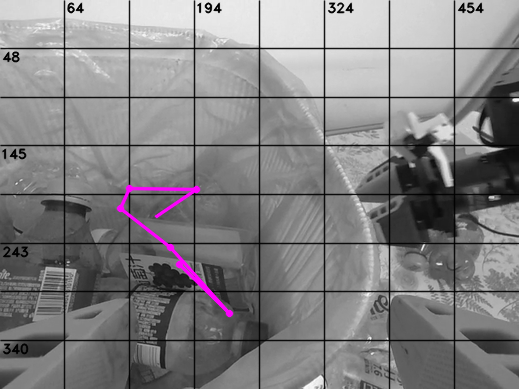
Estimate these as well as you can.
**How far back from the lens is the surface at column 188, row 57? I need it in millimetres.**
242 millimetres

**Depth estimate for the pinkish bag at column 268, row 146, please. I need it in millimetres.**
242 millimetres

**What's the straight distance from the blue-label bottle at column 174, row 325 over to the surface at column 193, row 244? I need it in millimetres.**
66 millimetres

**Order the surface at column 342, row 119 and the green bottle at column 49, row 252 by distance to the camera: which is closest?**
the green bottle at column 49, row 252

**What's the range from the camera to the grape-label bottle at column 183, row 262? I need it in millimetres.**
263 millimetres

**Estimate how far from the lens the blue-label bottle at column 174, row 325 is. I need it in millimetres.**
235 millimetres

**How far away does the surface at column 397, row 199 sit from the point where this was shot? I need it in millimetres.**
329 millimetres

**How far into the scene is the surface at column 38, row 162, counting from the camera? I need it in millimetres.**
259 millimetres

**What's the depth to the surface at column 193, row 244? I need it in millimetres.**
273 millimetres

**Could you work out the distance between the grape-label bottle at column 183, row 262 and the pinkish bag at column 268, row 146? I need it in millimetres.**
118 millimetres

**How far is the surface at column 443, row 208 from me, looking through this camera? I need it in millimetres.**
310 millimetres

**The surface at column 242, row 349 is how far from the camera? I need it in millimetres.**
240 millimetres

